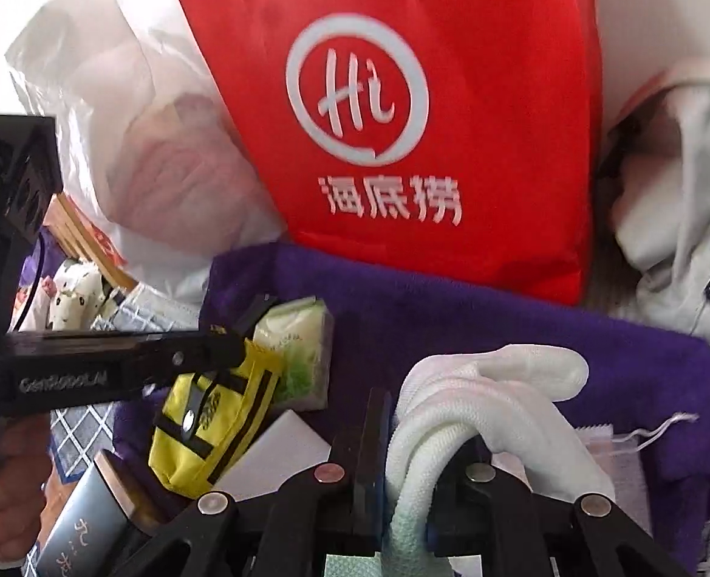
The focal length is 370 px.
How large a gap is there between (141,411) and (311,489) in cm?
21.6

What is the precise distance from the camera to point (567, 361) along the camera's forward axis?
0.108m

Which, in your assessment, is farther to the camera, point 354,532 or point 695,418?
point 695,418

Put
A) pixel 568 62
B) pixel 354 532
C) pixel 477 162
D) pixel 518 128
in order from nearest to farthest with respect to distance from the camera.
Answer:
pixel 354 532 < pixel 568 62 < pixel 518 128 < pixel 477 162

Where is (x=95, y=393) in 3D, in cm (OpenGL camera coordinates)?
(-8.6, -3.2, -9.6)

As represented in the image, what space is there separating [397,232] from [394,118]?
0.076 metres

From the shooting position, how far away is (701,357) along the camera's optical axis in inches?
4.99

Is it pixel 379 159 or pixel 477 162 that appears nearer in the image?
pixel 477 162

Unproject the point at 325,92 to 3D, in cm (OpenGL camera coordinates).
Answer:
(-1.8, 10.4, -18.0)

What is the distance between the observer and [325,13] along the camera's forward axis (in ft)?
0.474

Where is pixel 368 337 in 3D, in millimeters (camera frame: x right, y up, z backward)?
(9, -33, -251)

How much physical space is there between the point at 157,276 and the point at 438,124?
0.281 m

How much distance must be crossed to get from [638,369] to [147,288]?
0.490m

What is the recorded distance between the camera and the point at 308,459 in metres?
0.172

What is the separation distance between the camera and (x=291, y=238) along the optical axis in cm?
31.4

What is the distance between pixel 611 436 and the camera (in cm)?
14.5

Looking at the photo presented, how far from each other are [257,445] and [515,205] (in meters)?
0.185

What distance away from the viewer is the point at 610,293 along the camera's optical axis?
0.217 metres

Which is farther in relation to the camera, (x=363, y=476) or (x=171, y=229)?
(x=171, y=229)

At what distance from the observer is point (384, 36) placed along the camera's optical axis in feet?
0.463

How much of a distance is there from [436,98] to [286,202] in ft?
0.505

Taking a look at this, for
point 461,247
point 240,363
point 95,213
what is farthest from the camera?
point 95,213

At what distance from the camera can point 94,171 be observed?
8.91 inches
